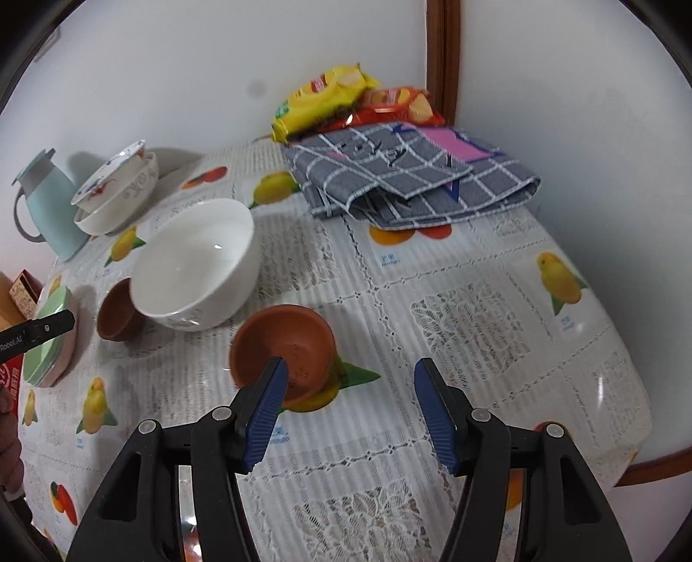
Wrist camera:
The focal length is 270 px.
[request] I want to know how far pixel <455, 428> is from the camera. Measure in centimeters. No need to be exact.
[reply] 7
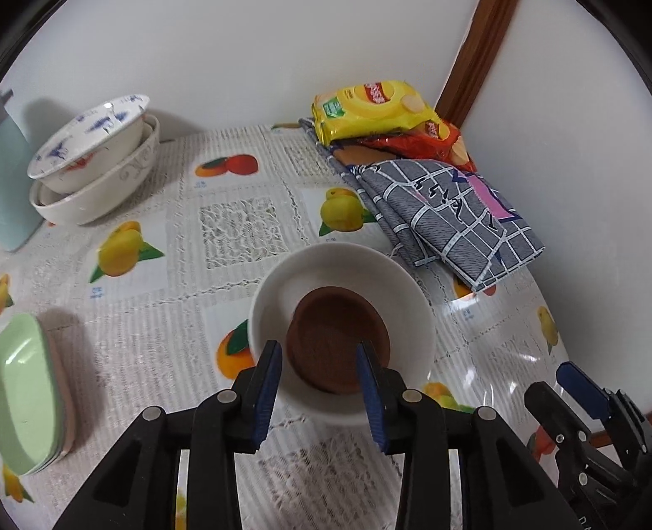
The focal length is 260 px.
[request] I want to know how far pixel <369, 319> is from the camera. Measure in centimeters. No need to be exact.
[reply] 17
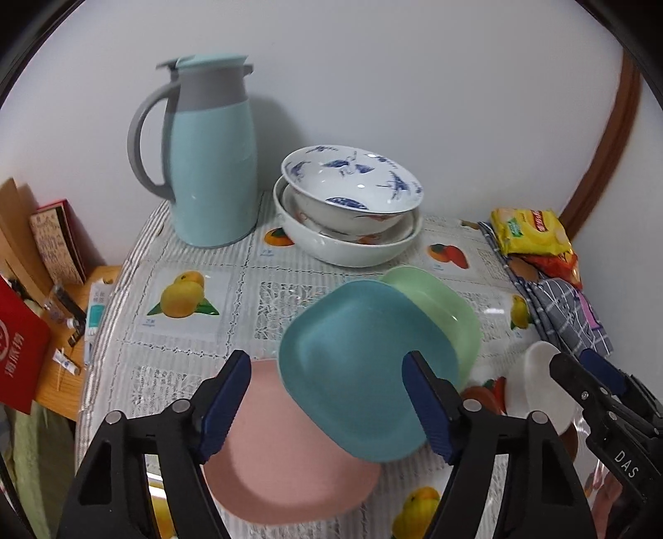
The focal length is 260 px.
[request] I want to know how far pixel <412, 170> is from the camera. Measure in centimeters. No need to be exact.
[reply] 40
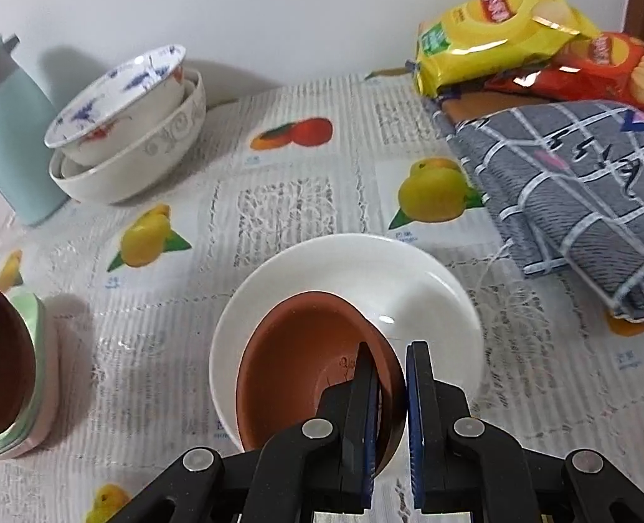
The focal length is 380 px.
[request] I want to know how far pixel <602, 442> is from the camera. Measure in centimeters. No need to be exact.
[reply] 15
